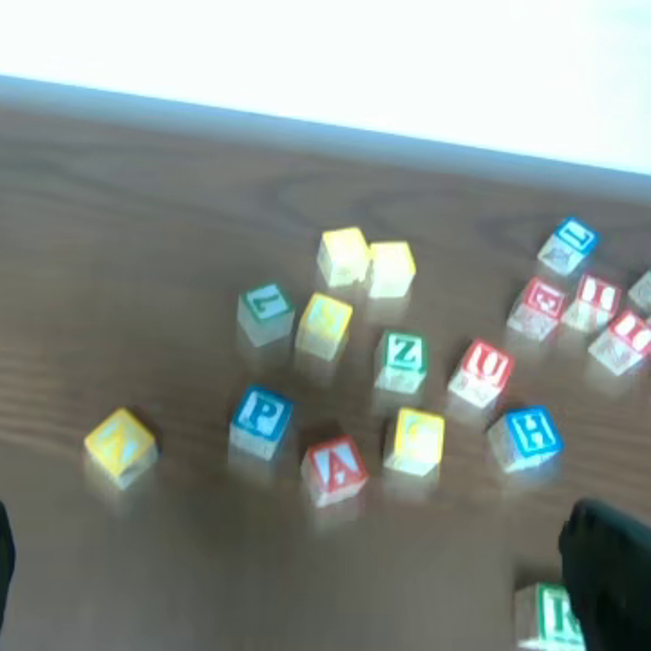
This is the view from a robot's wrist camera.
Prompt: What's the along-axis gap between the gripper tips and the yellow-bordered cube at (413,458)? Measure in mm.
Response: Approx. 217 millimetres

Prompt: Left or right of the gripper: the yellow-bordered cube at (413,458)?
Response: Right

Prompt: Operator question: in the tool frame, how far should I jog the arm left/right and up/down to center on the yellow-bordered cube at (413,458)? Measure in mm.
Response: Right by 80 millimetres, down by 159 millimetres

